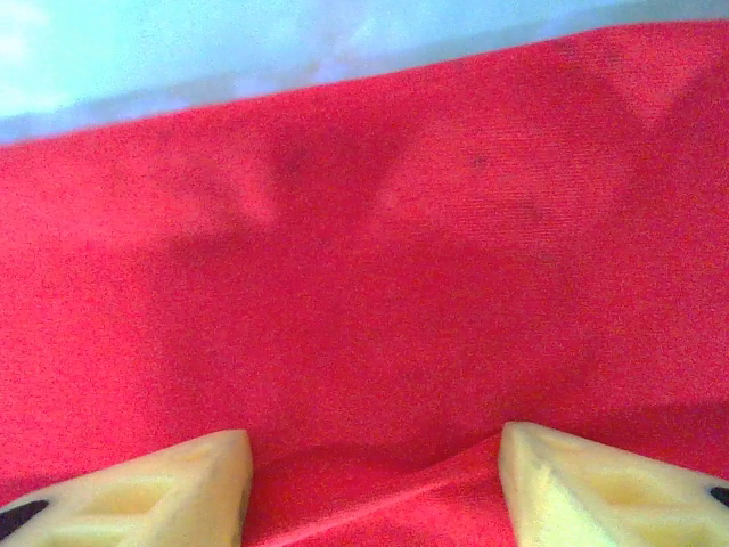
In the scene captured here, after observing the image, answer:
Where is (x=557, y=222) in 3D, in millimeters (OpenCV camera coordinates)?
(39, -10, 90)

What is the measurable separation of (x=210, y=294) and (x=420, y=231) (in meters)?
0.045

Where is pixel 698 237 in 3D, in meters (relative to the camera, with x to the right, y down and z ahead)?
(0.067, -0.007, 0.089)

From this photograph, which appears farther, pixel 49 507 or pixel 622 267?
pixel 622 267

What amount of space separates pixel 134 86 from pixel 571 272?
9.6cm

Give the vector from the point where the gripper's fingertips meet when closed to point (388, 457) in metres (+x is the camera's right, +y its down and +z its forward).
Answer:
(0.003, 0.002, 0.001)

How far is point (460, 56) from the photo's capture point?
8.6 centimetres

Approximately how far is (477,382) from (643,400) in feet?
0.115

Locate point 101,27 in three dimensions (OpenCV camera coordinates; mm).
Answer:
(-52, -49, 87)

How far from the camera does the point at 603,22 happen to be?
0.085 m

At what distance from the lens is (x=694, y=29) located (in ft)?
0.278

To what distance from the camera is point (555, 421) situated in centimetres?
9.4

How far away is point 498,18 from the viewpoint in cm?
8.5

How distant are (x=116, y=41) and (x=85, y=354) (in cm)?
6.4

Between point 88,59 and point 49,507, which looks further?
point 88,59

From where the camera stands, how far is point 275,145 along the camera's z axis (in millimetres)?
87

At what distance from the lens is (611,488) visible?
7.1 centimetres

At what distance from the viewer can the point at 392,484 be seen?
92 millimetres

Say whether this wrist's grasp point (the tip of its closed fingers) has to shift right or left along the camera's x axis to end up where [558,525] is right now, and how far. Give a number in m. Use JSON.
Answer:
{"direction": "right", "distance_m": 0.027}

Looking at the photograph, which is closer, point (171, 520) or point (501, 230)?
point (171, 520)

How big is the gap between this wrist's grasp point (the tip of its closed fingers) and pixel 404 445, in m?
0.006

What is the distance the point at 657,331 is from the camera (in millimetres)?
91

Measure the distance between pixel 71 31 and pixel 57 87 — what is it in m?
0.011
